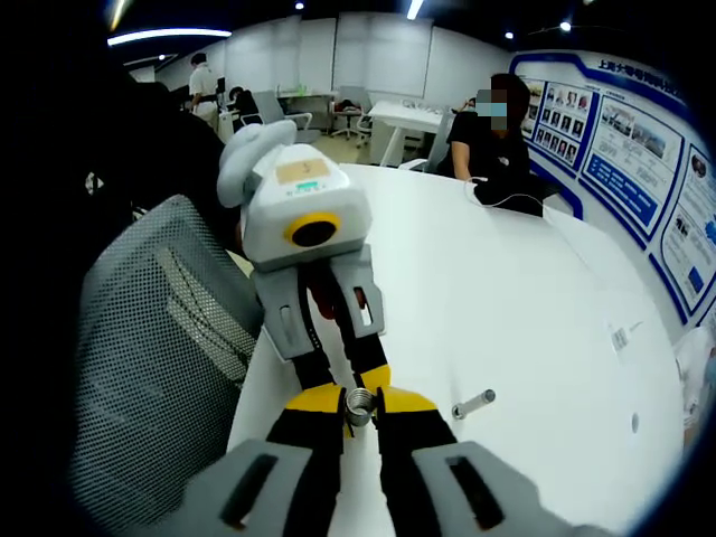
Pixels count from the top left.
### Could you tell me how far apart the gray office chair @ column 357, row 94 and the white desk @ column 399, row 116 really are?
91.0in

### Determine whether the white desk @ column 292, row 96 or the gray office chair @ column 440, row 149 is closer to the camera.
The gray office chair

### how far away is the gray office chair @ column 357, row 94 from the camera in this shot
119.1in

